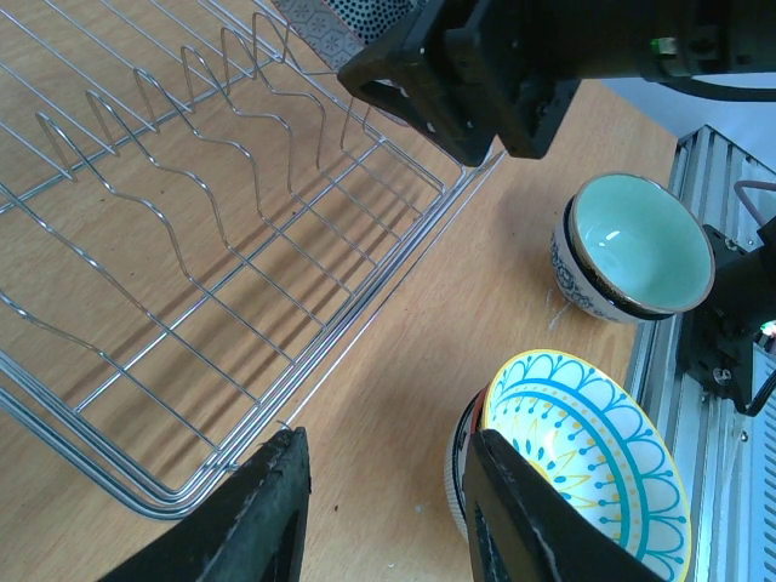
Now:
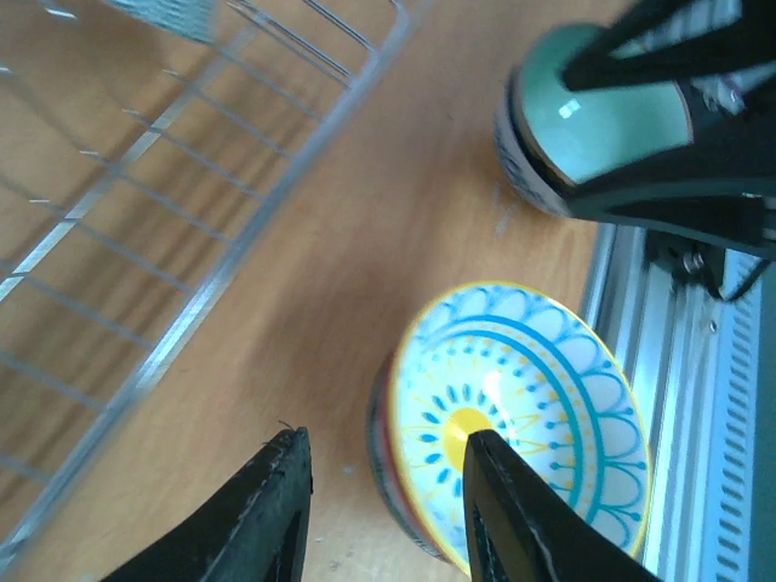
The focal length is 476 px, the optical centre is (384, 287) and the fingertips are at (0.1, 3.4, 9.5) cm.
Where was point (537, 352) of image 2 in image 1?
[589, 418]
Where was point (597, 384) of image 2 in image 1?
[640, 450]
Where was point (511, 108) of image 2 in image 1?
[567, 227]
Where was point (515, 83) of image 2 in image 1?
[571, 207]
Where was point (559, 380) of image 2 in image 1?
[607, 444]
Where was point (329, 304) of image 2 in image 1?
[412, 367]
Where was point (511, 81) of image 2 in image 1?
[568, 205]
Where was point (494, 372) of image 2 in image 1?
[551, 433]
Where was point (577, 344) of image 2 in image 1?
[623, 414]
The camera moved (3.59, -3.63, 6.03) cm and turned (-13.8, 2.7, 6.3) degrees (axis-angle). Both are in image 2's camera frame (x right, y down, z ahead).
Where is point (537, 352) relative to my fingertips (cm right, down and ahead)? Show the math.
Match in image 1: (589, 418)
Lens distortion: small
Corrected for the turn = (589, 418) rotated by (13.8, -2.7, -6.3) degrees = (564, 278)
Shift in y = 278 − 352 = -74 px
Pixels from centre = 278 − 287 = -9 px
Depth = (focal length × move down − pixels from centre × move ahead) / shift = (476 × (-3.63) − (-9) × 6.03) / (-74) = (-1727.88 − (-54.27)) / (-74) = -1673.61 / (-74) = 22.6 cm
Right of the camera = (x − centre x) × depth / focal length = (537 − 384) × 22.6 / 476 = 7.3 cm
Down from the camera = (y − centre y) × depth / focal length = (352 − 287) × 22.6 / 476 = 3.1 cm
From the fingertips = (right, down, depth) − fingertips = (7.3, 3.1, 22.6) − (0.1, 3.4, 9.5) = (7.2, -0.3, 13.1) cm
Would the fingertips close on that exact spot? no
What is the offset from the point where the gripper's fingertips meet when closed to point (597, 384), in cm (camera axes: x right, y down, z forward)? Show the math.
Match in image 1: (640, 450)
Lens distortion: small
Corrected for the turn = (640, 450) rotated by (13.8, -2.7, -6.3) degrees = (611, 302)
Shift in y = 302 − 384 = -82 px
Pixels from centre = 302 − 287 = 15 px
Depth = (focal length × move down − pixels from centre × move ahead) / shift = (476 × (-3.63) − 15 × 6.03) / (-82) = (-1727.88 − 90.45) / (-82) = -1818.33 / (-82) = 22.2 cm
Right of the camera = (x − centre x) × depth / focal length = (597 − 384) × 22.2 / 476 = 9.9 cm
Down from the camera = (y − centre y) × depth / focal length = (384 − 287) × 22.2 / 476 = 4.5 cm
From the fingertips = (right, down, depth) − fingertips = (9.9, 4.5, 22.2) − (0.1, 3.4, 9.5) = (9.8, 1.1, 12.7) cm
Would the fingertips close on that exact spot? no
